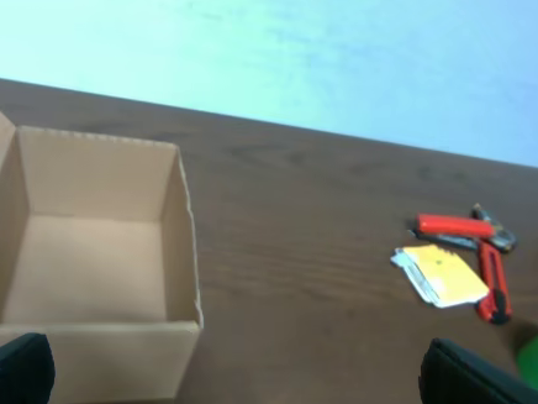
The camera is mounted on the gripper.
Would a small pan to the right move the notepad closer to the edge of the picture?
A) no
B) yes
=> A)
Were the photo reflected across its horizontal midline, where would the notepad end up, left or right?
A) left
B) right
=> B)
